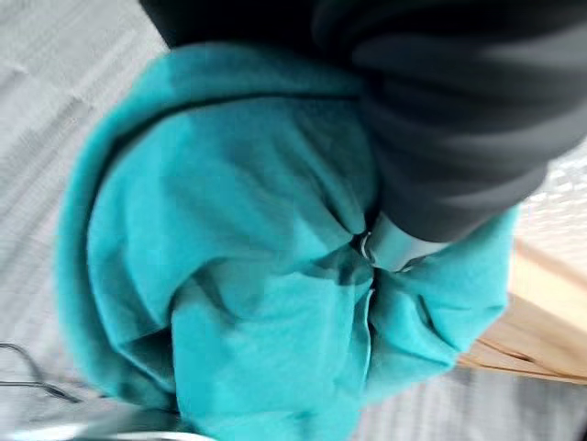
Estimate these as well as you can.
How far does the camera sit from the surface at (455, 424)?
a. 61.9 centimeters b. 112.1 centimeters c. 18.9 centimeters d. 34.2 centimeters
a.
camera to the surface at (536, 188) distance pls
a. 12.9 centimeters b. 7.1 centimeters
b.
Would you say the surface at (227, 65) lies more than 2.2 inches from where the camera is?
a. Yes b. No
a.
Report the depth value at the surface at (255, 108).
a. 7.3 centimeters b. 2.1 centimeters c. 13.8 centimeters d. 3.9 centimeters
a.
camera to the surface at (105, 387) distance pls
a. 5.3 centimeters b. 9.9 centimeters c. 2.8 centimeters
b.
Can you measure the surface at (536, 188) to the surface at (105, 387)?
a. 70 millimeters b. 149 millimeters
b.
